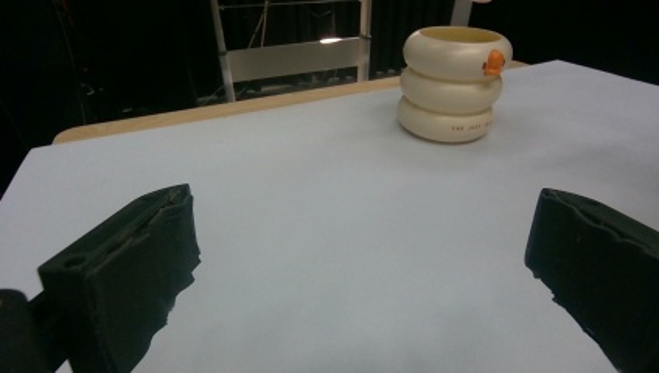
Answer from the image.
1. For a 5 cm opening, is the cup narrow enough?
Nope
2. Guess how far the cup is from the lens. Answer in centimetres.
~29.9 cm
